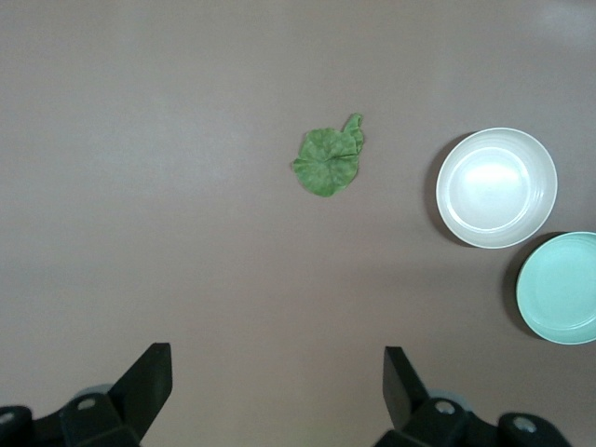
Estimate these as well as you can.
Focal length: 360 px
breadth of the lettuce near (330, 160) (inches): 4.7
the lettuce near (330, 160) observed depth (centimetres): 60.8
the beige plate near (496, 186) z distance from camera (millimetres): 603
